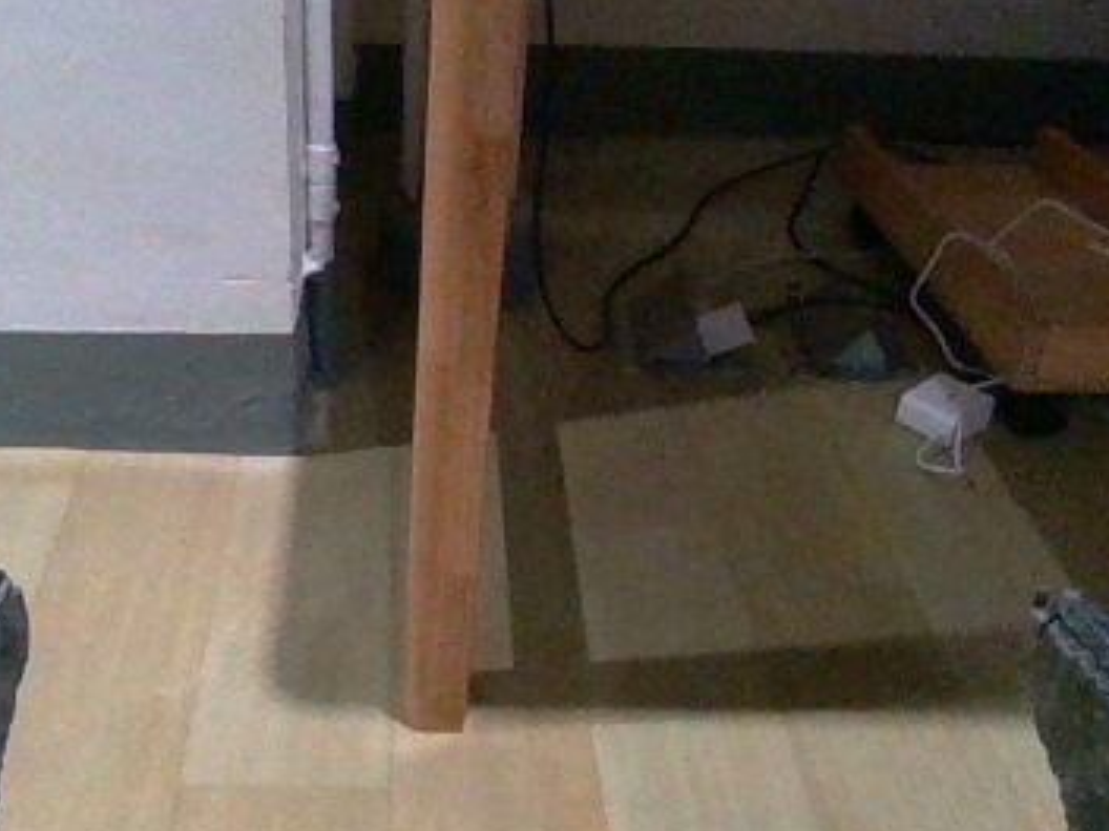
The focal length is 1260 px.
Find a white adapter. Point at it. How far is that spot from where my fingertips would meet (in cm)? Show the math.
Where the fingertips would meet: pixel (521, 628), depth ≈ 10.2 cm
White adapter: pixel (949, 410), depth ≈ 103.3 cm
Ahead = object depth − fingertip depth = 103.3 − 10.2 = 93.1 cm
Right of the fingertips ≈ 43.5 cm
Down from the fingertips ≈ 1.7 cm
Total distance = √(ahead² + right² + down²) = √(93.1² + 43.5² + 1.7²) = 102.8 cm
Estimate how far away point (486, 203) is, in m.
0.578
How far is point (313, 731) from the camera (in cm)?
76.0
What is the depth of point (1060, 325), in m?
0.997
